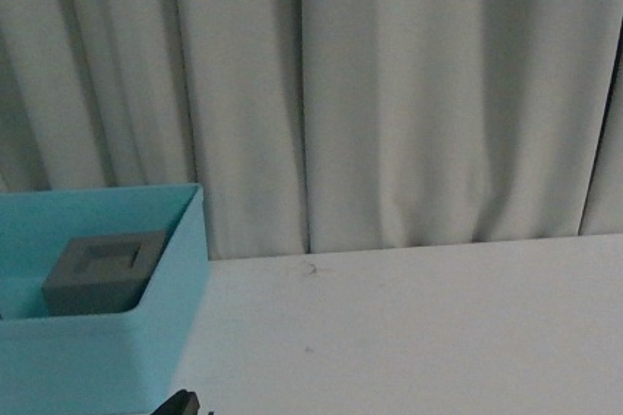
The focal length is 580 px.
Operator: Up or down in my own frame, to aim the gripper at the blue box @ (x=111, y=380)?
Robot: Down.
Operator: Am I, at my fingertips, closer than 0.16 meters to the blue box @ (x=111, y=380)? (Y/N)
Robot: N.
